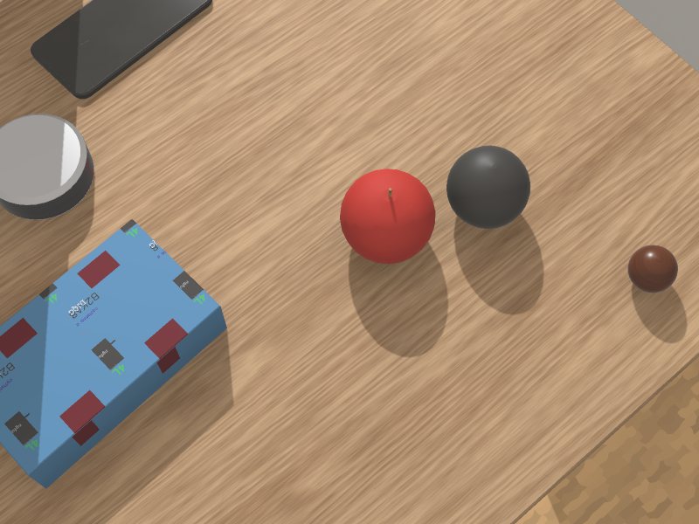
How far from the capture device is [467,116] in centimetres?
85.0

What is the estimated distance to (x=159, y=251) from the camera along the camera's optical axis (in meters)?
0.740

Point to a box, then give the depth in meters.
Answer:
(97,349), 0.707 meters

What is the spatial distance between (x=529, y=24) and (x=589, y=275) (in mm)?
251

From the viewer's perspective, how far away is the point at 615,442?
1.525 metres

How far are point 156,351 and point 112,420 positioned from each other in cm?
6.3

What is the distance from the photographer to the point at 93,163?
0.817 metres

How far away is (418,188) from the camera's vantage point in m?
0.750

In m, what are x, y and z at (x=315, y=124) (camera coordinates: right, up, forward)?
(-0.029, 0.119, 0.844)

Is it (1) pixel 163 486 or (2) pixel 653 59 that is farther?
(2) pixel 653 59

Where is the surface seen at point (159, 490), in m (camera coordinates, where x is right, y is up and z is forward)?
(-0.139, -0.167, 0.714)

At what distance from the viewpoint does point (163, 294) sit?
72.6 centimetres

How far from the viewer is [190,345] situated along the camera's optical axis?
2.404ft

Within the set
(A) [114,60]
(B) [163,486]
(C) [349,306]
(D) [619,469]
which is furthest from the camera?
(D) [619,469]

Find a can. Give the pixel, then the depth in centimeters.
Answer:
(43, 167), 78.4 centimeters

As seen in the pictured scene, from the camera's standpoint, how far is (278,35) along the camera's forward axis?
88.3 cm

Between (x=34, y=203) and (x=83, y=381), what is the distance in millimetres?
163

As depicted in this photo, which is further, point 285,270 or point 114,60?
point 114,60

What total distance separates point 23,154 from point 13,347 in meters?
0.170
